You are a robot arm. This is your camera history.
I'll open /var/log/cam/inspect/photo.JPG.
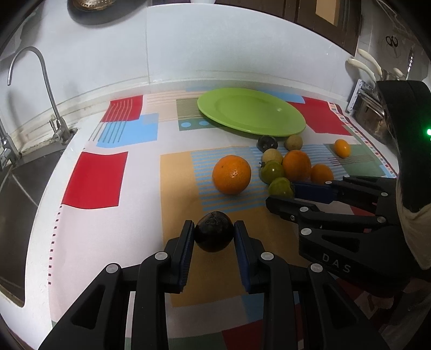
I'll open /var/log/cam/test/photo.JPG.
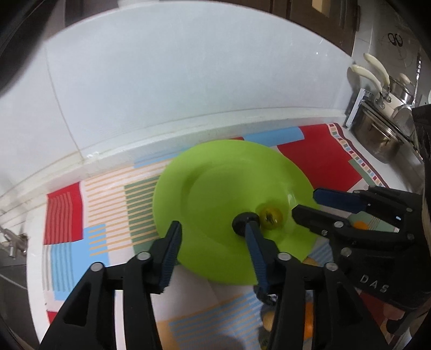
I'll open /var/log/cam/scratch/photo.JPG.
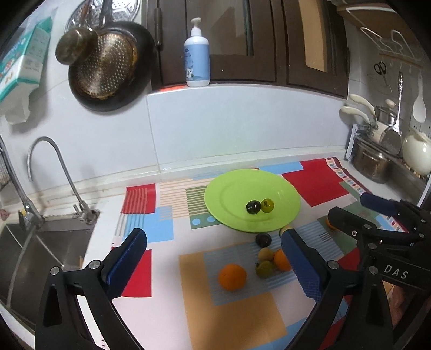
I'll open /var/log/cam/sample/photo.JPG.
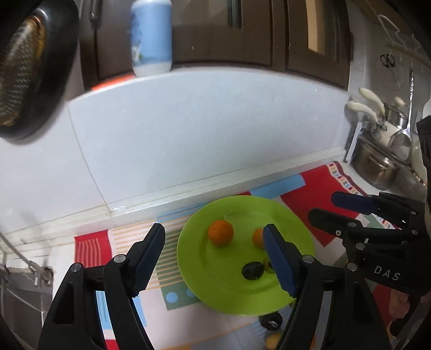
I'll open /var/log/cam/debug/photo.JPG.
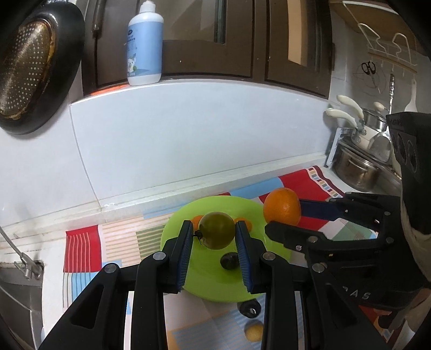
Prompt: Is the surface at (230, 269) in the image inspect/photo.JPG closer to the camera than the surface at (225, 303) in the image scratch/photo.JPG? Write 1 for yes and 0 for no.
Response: 1

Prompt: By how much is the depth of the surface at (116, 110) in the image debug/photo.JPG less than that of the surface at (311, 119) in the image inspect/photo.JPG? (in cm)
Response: 14.4

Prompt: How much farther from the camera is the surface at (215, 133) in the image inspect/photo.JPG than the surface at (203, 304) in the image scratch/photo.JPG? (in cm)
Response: 7.5

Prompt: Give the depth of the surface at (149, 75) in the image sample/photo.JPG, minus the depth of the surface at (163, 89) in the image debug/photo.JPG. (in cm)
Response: -4.3

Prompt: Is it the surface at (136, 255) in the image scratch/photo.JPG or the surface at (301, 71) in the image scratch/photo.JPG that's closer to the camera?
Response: surface at (136, 255) in the image scratch/photo.JPG

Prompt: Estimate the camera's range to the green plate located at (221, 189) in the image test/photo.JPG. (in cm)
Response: 22.5

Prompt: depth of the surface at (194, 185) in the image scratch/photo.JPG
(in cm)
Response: 42.6

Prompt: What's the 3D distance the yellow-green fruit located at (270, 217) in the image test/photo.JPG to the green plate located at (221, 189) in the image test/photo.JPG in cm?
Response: 8.0

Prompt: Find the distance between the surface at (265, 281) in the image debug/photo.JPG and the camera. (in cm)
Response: 6.4

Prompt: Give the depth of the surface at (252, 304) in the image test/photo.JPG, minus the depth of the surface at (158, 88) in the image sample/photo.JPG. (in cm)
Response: -5.8

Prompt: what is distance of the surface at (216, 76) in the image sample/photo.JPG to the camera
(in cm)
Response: 20.8

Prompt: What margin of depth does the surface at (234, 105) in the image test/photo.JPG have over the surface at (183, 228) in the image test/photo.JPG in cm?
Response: 8.9

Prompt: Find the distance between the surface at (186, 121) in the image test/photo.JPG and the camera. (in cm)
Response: 24.9

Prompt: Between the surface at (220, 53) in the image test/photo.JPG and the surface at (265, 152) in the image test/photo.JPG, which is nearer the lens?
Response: surface at (220, 53) in the image test/photo.JPG

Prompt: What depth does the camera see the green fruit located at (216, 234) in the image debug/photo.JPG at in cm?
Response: 10.5

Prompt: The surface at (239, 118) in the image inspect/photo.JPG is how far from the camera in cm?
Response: 29.0

